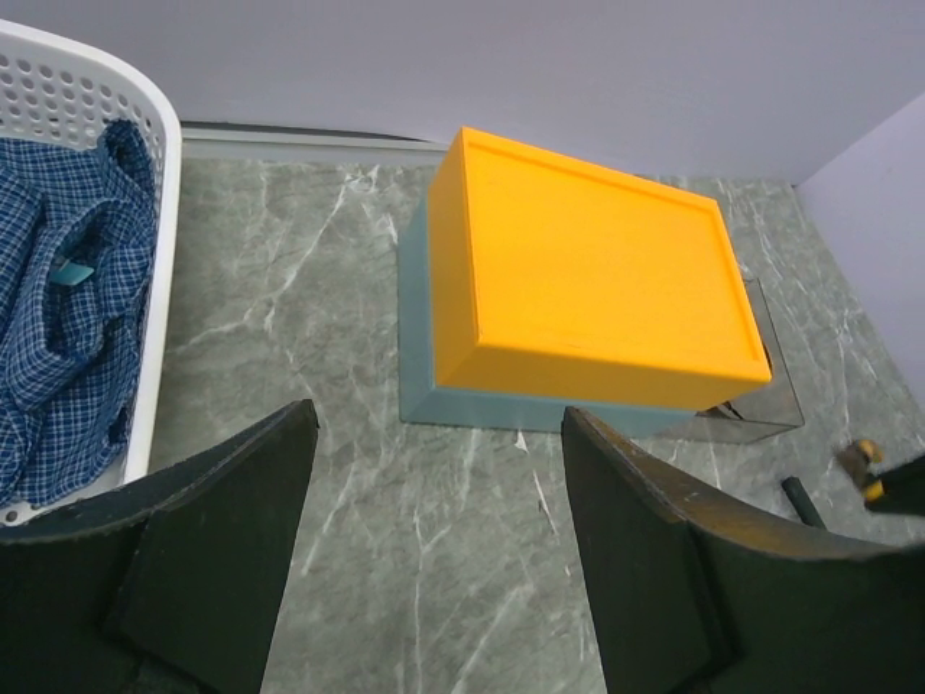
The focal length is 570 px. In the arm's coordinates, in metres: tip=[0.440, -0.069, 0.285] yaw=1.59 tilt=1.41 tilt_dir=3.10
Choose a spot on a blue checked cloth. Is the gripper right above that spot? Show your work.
Blue checked cloth: at (49, 188)
Where the gripper would land: (296, 564)
Error right in the picture ~ -0.210 m
Error up in the picture ~ 0.228 m
Picture right, in the arm's axes = (cos(yaw), sin(yaw)) = (cos(1.59), sin(1.59)) = (-0.019, 1.000)
Picture up, in the arm's axes = (-sin(yaw), cos(yaw)) = (-1.000, -0.019)
Move = error right * picture right + error up * picture up = -0.210 * (-0.019, 1.000) + 0.228 * (-1.000, -0.019) = (-0.224, -0.214) m
New position = tip + move = (0.440, -0.069) + (-0.224, -0.214) = (0.216, -0.283) m
Length of the move = sqrt((-0.224)**2 + (-0.214)**2) = 0.310 m
Lined up (within 0.02 m)? 0.310 >= 0.02, so no
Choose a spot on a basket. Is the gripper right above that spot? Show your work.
Basket: at (65, 87)
Where the gripper would land: (296, 564)
Error right in the picture ~ -0.206 m
Error up in the picture ~ 0.274 m
Picture right, in the arm's axes = (cos(yaw), sin(yaw)) = (cos(1.59), sin(1.59)) = (-0.019, 1.000)
Picture up, in the arm's axes = (-sin(yaw), cos(yaw)) = (-1.000, -0.019)
Move = error right * picture right + error up * picture up = -0.206 * (-0.019, 1.000) + 0.274 * (-1.000, -0.019) = (-0.270, -0.211) m
New position = tip + move = (0.440, -0.069) + (-0.270, -0.211) = (0.170, -0.280) m
Length of the move = sqrt((-0.270)**2 + (-0.211)**2) = 0.343 m
Lined up (within 0.02 m)? 0.343 >= 0.02, so no
